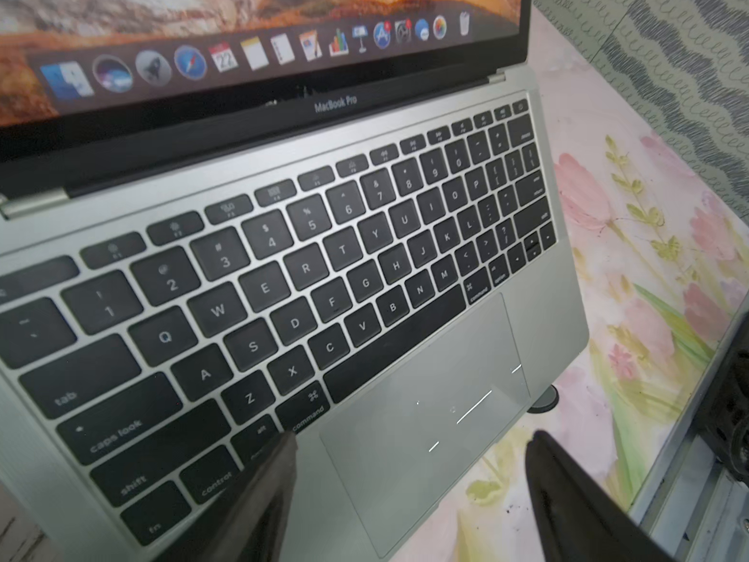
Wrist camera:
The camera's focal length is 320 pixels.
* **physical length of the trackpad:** 13.5 cm
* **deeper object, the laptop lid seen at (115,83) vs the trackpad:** The trackpad
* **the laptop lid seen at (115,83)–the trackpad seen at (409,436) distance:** 19.1 cm
